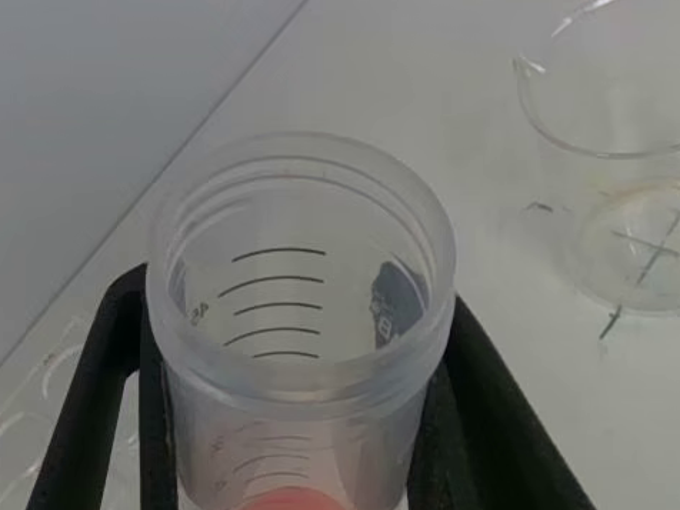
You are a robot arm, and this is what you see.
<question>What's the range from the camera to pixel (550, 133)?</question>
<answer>13.6 inches</answer>
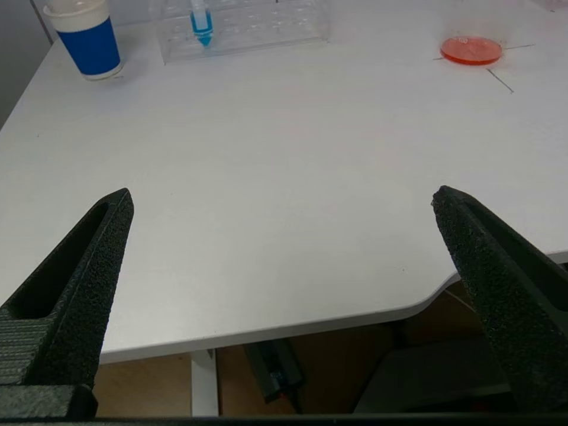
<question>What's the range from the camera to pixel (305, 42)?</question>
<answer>21.7 inches</answer>
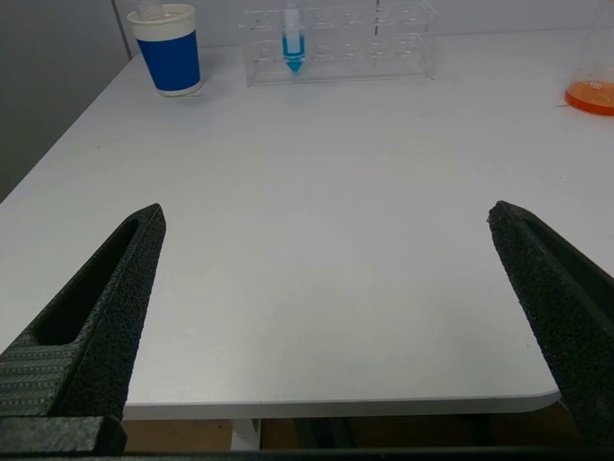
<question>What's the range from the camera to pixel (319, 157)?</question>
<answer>15.6 inches</answer>
